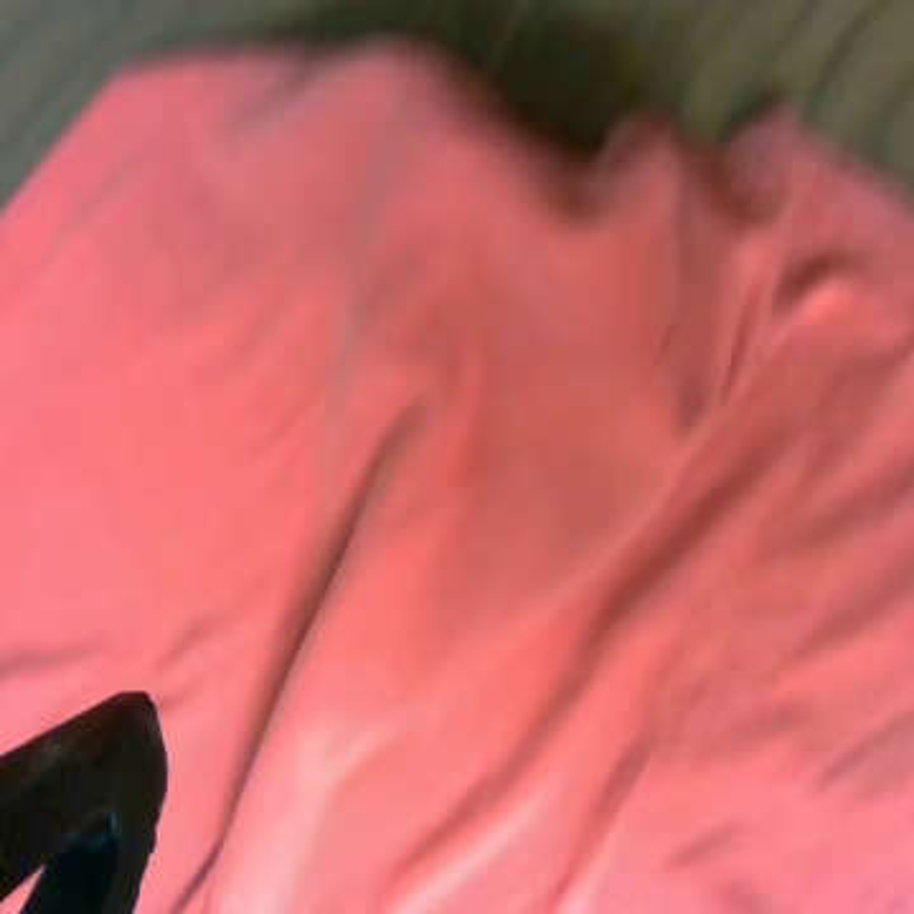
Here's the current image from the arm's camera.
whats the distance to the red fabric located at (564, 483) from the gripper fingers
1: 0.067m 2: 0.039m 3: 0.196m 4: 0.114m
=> 3
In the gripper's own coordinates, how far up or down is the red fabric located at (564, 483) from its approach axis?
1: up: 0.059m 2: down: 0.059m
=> 2
